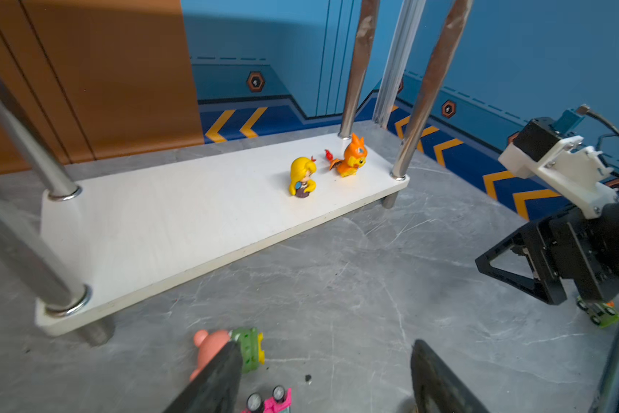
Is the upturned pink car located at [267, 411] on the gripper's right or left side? left
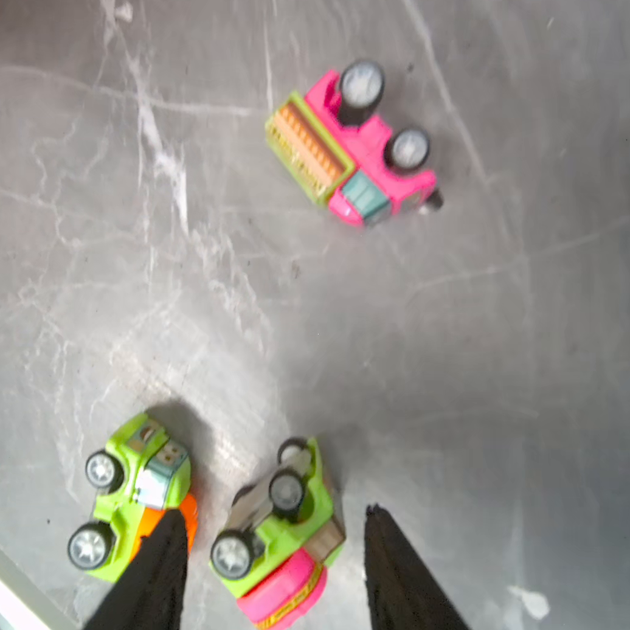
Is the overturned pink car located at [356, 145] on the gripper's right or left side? right
